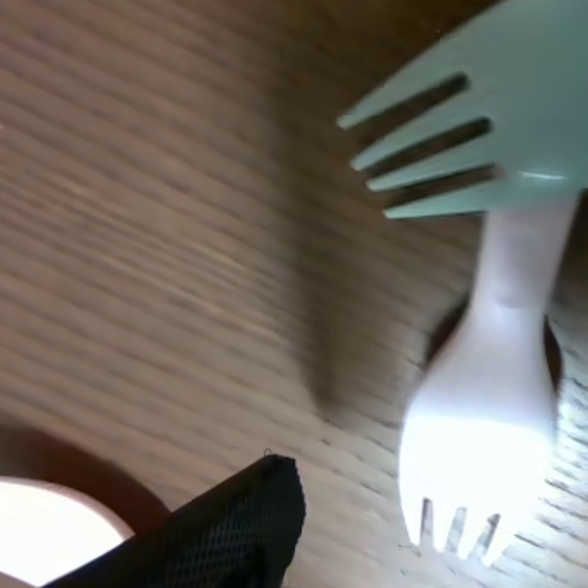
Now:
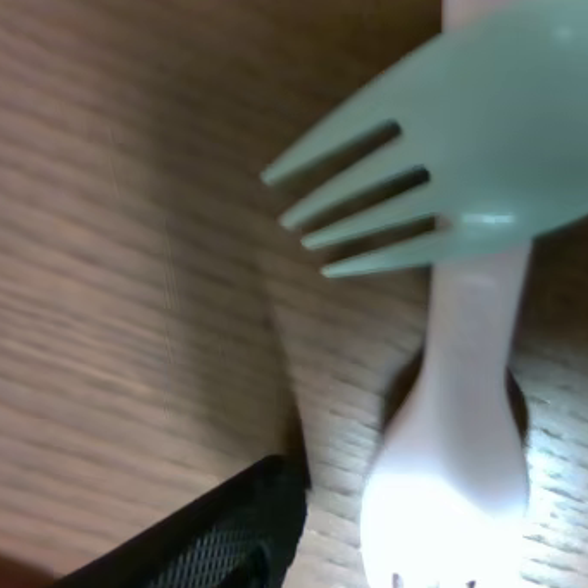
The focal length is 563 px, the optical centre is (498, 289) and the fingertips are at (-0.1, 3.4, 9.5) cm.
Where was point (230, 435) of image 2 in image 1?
[285, 358]
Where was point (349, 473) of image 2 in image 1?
[391, 406]
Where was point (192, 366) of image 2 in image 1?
[258, 290]
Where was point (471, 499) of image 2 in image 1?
[502, 433]
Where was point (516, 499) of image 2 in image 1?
[543, 440]
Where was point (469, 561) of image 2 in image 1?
[496, 491]
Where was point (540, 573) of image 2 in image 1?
[560, 519]
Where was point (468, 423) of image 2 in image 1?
[505, 363]
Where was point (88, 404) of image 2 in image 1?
[167, 319]
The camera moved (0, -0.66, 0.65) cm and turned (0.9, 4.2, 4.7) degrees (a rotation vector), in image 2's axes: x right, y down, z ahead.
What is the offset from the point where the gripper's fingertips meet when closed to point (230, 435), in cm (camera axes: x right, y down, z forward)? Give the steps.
Same point in image 1: (285, 358)
Lens distortion: small
Corrected for the turn = (285, 358) rotated by (-0.9, -4.2, -4.7) degrees = (243, 389)
Parallax in y = 389 - 435 = -46 px
Pixels from centre = 389 - 289 = 100 px
Depth = (focal length · move down - pixels from centre · move ahead) / parallax = (563 · (-0.66) - 100 · 0.65) / (-46) = (-371.58 - 65) / (-46) = -436.58 / (-46) = 9.5 cm
Right of the camera = (x - centre x) · depth / focal length = (230 - 498) · 9.5 / 563 = -4.5 cm
Down from the camera = (y - centre y) · depth / focal length = (435 - 289) · 9.5 / 563 = 2.5 cm
From the fingertips = (right, down, depth) - fingertips = (-4.5, 2.5, 9.5) - (-0.1, 3.4, 9.5) = (-4.4, -0.9, 0.0) cm
Between the fingers? maybe
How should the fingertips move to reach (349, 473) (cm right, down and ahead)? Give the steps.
Same point in image 1: (391, 406)
Lens distortion: small
Corrected for the turn = (391, 406) rotated by (-0.9, -4.2, -4.7) degrees = (358, 428)
Parallax in y = 428 - 473 = -45 px
Pixels from centre = 428 - 289 = 139 px
Depth = (focal length · move down - pixels from centre · move ahead) / parallax = (563 · (-0.66) - 139 · 0.65) / (-45) = (-371.58 - 90.35) / (-45) = -461.93 / (-45) = 10.3 cm
Right of the camera = (x - centre x) · depth / focal length = (349 - 498) · 10.3 / 563 = -2.7 cm
Down from the camera = (y - centre y) · depth / focal length = (473 - 289) · 10.3 / 563 = 3.4 cm
From the fingertips = (right, down, depth) - fingertips = (-2.7, 3.4, 10.3) - (-0.1, 3.4, 9.5) = (-2.6, 0.0, 0.8) cm
Between the fingers? maybe
